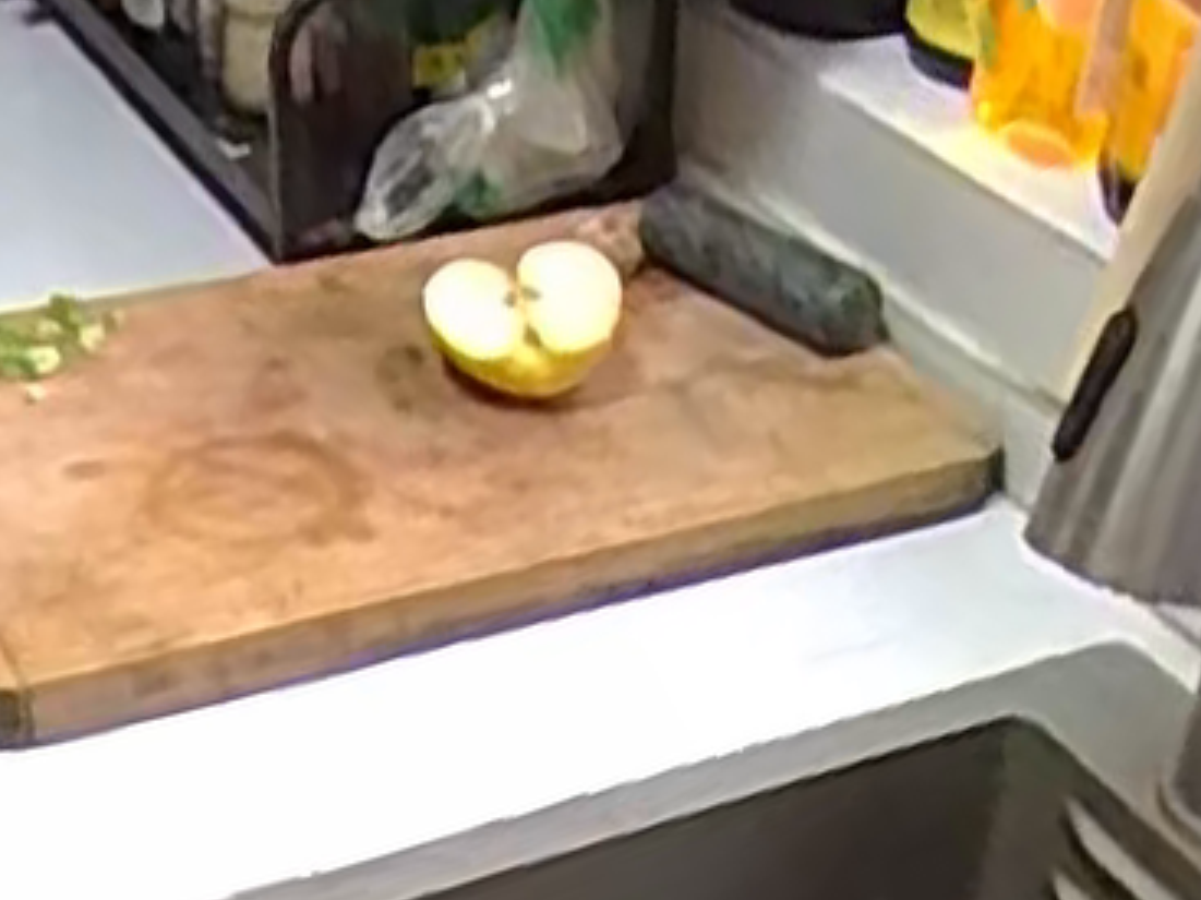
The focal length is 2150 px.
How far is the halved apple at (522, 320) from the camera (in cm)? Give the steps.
Edge pixels: (422, 309), (623, 309)
Actual size ≈ 9.1 cm
Apparent size = 623 − 422 = 201 px
Distance from the camera = focal length × actual size / apparent size = 2150 × 9.1 / 201 = 97.3 cm
